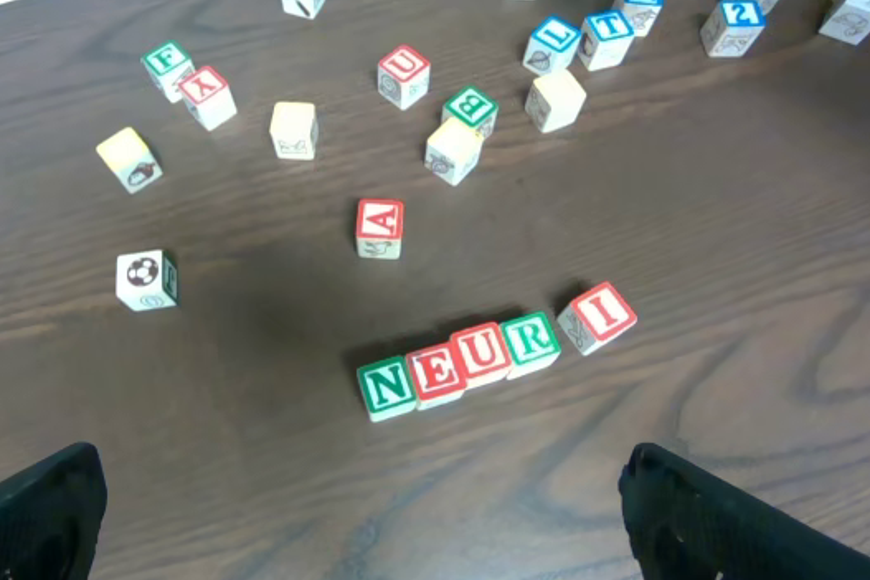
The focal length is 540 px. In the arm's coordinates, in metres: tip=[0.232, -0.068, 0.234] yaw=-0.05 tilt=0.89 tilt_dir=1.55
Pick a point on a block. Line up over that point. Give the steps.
Block: pixel (596, 316)
Going straight down, the gripper lands at: (368, 513)
Offset right in the image ~ 0.139 m
Offset up in the image ~ 0.110 m
Image right, in the arm's axes = (cos(yaw), sin(yaw)) = (cos(-0.05), sin(-0.05)) = (0.999, -0.050)
Image up, in the arm's axes = (-sin(yaw), cos(yaw)) = (0.050, 0.999)
Move = offset right * image right + offset up * image up = 0.139 * (0.999, -0.050) + 0.110 * (0.050, 0.999) = (0.144, 0.103) m
Target = tip + move = (0.232, -0.068) + (0.144, 0.103) = (0.376, 0.035) m
Distance to move = sqrt(0.144**2 + 0.103**2) = 0.177 m
Lined up already (within 0.02 m)? 0.177 >= 0.02, so no
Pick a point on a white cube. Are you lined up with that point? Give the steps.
White cube: pixel (548, 55)
Going straight down, the gripper lands at: (368, 513)
Offset right in the image ~ 0.142 m
Offset up in the image ~ 0.329 m
Image right, in the arm's axes = (cos(yaw), sin(yaw)) = (cos(-0.05), sin(-0.05)) = (0.999, -0.050)
Image up, in the arm's axes = (-sin(yaw), cos(yaw)) = (0.050, 0.999)
Move = offset right * image right + offset up * image up = 0.142 * (0.999, -0.050) + 0.329 * (0.050, 0.999) = (0.158, 0.322) m
Target = tip + move = (0.232, -0.068) + (0.158, 0.322) = (0.390, 0.254) m
Distance to move = sqrt(0.158**2 + 0.322**2) = 0.359 m
Lined up (within 0.02 m)? 0.359 >= 0.02, so no
